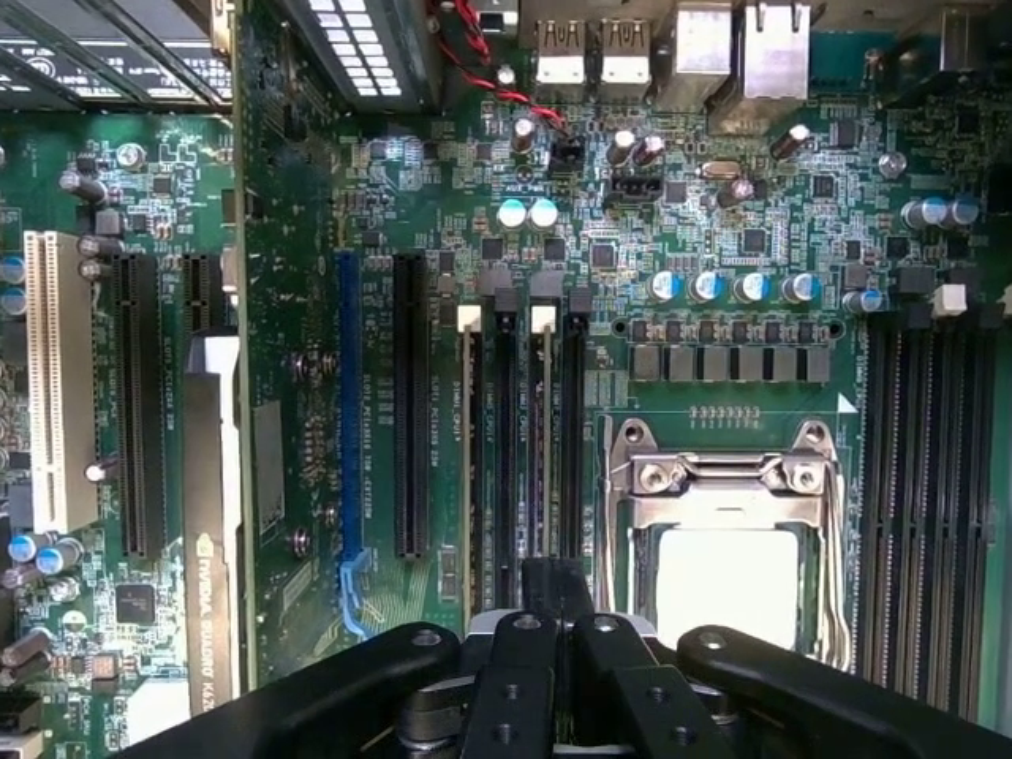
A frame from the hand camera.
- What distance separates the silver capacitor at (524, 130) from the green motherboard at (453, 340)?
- roughly 6.4 centimetres
